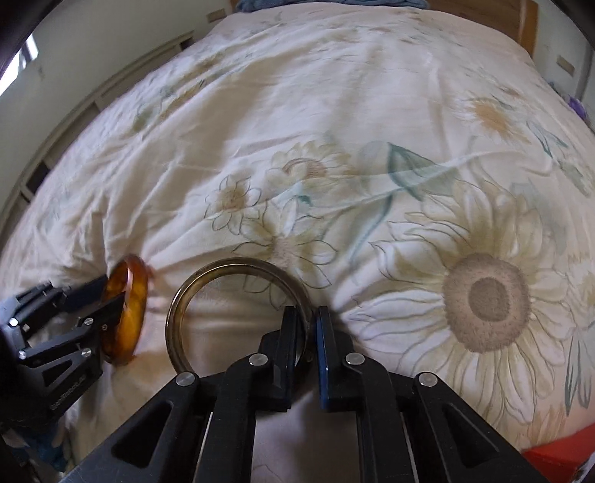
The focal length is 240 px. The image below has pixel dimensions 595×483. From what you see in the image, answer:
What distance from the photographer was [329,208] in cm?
11.4

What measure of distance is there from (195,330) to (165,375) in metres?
0.03

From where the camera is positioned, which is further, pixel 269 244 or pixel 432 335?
pixel 269 244

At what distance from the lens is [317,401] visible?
0.08 m

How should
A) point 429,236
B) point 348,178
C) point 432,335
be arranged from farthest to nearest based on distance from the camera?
point 348,178, point 429,236, point 432,335

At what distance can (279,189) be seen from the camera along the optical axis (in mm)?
129

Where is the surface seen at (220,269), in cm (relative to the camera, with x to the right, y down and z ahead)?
(-3.8, 1.4, 11.2)

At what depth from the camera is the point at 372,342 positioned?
0.08m

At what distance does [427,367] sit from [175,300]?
11.9 cm

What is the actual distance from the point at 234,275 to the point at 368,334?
0.07 metres

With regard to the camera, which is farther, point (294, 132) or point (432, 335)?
point (294, 132)

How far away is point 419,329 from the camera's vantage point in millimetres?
79

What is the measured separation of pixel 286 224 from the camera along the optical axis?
116mm

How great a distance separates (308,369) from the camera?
0.09m

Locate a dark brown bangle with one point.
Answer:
(235, 309)

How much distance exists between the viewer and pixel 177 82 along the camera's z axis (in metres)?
0.31

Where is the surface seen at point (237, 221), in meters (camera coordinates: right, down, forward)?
(-0.033, -0.011, 0.126)

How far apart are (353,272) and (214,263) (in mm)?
68
